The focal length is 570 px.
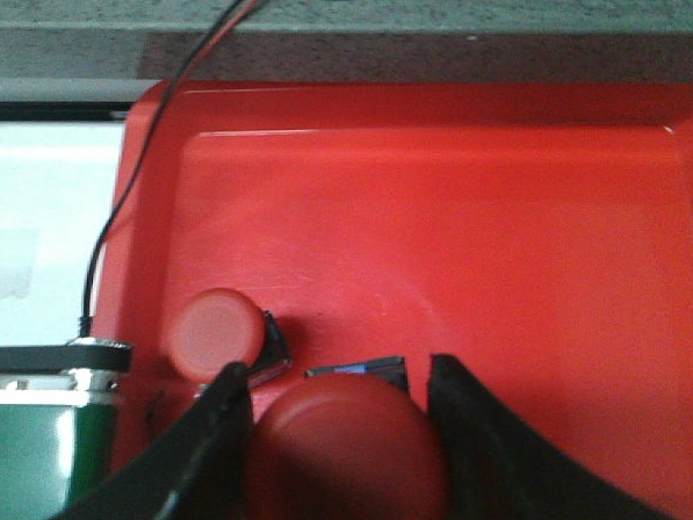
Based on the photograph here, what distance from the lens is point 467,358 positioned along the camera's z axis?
0.962ft

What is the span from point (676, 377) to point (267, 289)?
0.688 feet

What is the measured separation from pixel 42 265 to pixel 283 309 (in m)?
0.139

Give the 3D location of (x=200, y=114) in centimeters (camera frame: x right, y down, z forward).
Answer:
(-8.3, -8.3, 32.3)

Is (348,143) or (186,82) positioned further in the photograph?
(348,143)

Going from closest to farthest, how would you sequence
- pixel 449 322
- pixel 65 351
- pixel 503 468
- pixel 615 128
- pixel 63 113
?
1. pixel 503 468
2. pixel 65 351
3. pixel 449 322
4. pixel 615 128
5. pixel 63 113

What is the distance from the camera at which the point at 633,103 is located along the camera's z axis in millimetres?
306

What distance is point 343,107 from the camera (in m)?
0.316

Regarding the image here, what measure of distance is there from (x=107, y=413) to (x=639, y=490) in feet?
0.786

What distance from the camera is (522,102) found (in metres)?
0.309

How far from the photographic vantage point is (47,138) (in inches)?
13.55

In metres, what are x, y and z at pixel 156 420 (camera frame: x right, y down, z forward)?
(-0.094, 0.079, 0.284)

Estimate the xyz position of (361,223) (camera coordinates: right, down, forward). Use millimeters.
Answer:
(8, -20, 318)

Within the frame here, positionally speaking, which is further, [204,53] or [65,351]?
[204,53]

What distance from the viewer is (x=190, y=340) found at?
8.81 inches

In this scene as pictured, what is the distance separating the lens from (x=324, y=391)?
99 millimetres

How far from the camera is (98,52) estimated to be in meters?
0.269

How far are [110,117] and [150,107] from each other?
5.5 cm

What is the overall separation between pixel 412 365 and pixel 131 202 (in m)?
0.167

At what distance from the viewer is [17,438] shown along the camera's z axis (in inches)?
8.76

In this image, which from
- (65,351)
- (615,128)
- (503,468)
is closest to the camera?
(503,468)

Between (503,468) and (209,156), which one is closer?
(503,468)
